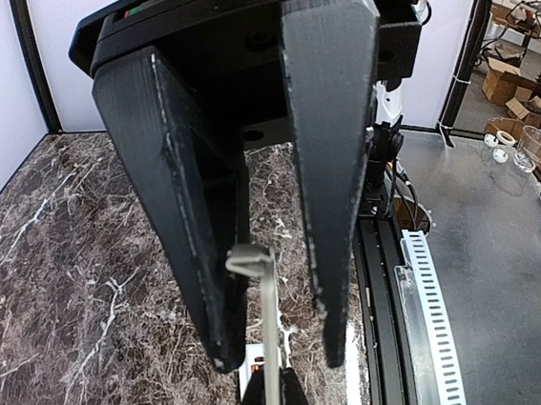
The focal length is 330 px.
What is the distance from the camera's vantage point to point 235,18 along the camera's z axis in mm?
63

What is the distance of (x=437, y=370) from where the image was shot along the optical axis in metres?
0.335

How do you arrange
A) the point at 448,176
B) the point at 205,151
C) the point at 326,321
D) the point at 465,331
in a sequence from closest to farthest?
the point at 326,321
the point at 205,151
the point at 465,331
the point at 448,176

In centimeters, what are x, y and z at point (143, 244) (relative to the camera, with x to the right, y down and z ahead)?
(-19.2, 6.3, 46.7)

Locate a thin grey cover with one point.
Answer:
(272,326)

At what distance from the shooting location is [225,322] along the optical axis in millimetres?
70

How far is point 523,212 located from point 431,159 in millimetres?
237

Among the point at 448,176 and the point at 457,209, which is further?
the point at 448,176

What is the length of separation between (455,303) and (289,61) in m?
0.467

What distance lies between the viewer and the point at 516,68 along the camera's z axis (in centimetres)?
282.4

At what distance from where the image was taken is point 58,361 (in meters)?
0.322

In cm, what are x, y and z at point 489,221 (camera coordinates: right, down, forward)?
(41.5, 3.4, 52.3)

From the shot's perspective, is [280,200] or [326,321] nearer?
[326,321]

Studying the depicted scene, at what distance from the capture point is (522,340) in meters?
0.351

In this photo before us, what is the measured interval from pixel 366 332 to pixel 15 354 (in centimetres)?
47.5

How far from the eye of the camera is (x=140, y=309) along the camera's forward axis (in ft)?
1.284

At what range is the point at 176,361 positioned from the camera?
0.345 metres

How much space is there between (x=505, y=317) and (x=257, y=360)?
0.369 m
